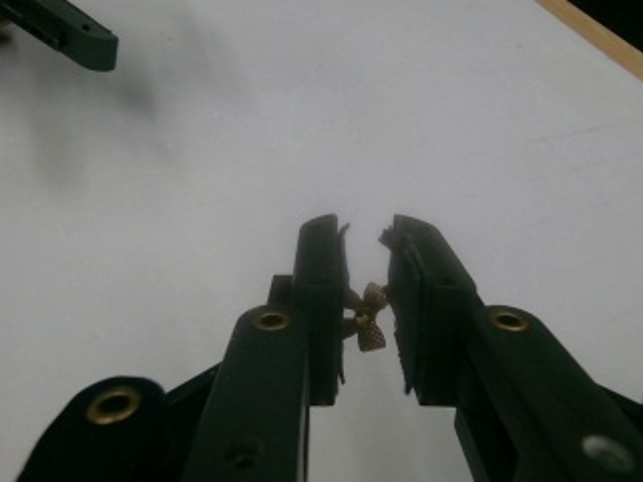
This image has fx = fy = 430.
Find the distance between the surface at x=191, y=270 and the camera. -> Around 0.19m
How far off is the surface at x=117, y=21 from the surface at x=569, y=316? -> Around 0.33m
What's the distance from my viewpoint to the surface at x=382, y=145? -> Around 0.25m
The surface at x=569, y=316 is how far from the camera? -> Around 0.20m
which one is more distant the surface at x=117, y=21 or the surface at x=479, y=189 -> The surface at x=117, y=21
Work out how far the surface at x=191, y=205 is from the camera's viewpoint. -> Around 0.21m
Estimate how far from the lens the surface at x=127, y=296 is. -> Around 0.17m
